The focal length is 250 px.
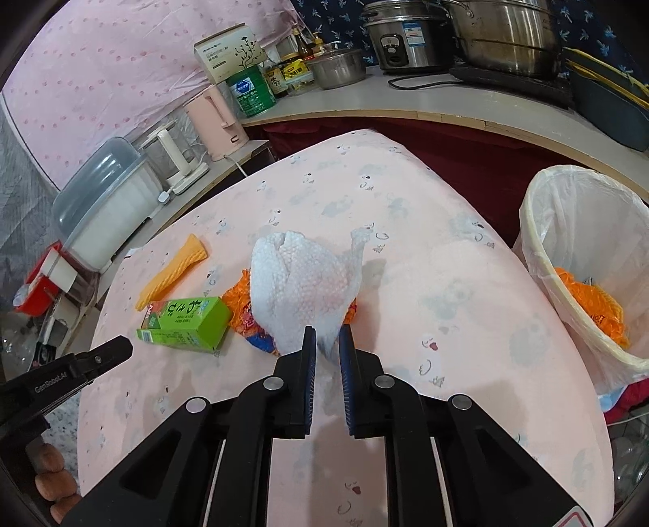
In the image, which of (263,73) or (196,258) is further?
(263,73)

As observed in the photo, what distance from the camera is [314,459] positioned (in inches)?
5.04

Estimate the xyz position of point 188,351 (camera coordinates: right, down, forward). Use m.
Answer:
(-0.141, 0.081, 0.221)

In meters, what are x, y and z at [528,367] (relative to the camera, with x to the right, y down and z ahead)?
(0.127, 0.059, 0.111)

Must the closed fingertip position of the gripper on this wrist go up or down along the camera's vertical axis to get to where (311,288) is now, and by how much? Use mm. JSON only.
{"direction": "up", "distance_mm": 26}

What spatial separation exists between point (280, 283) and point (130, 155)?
0.775m

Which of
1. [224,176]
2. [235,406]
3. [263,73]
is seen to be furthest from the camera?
[263,73]

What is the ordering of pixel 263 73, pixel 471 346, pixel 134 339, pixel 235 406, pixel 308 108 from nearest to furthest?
pixel 235 406 → pixel 471 346 → pixel 134 339 → pixel 308 108 → pixel 263 73

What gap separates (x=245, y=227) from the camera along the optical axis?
1.048 feet

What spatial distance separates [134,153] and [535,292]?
3.068ft

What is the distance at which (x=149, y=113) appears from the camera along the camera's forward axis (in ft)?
1.976

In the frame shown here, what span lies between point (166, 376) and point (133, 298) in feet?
0.735

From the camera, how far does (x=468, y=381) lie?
0.410ft

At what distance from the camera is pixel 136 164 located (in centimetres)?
52.3

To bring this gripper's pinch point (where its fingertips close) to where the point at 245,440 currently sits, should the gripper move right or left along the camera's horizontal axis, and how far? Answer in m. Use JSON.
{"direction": "left", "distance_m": 0.022}

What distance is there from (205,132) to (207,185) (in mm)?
225

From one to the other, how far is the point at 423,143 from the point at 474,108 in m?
0.187

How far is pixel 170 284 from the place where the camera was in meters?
0.294

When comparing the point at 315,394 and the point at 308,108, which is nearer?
the point at 315,394

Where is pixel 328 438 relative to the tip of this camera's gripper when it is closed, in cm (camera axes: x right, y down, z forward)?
(0.0, 6.9, 0.6)

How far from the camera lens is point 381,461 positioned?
115 millimetres

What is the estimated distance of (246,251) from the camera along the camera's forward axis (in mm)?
284

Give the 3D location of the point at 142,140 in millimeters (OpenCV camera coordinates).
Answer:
(-673, -482, 641)

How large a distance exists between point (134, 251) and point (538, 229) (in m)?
0.752

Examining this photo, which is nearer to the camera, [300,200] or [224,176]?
[300,200]

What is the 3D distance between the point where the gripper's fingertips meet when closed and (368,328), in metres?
0.053

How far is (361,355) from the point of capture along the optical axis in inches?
3.83
